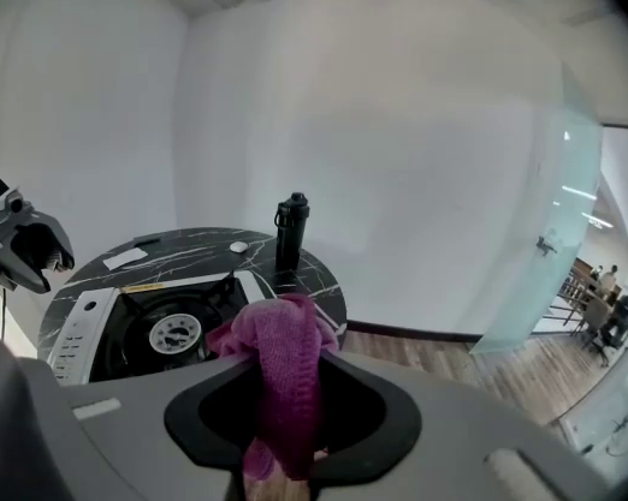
(1) Could you figure out which of the spot at (238, 208) and the cloth at (286, 361) is farther away?
A: the spot at (238, 208)
B: the cloth at (286, 361)
Solution: A
(2) What depth would a depth sensor at the camera report for the spot at (178, 357)?
A: 3.9 inches
B: 6.0 inches
C: 9.0 inches
Solution: B
(3) Which is nearest the camera out of the spot at (164, 321) and the spot at (207, 261)?
A: the spot at (207, 261)
B: the spot at (164, 321)
Solution: B
(4) Give me the depth of the spot at (148, 306).
A: 11.5 inches
B: 7.6 inches
Solution: B
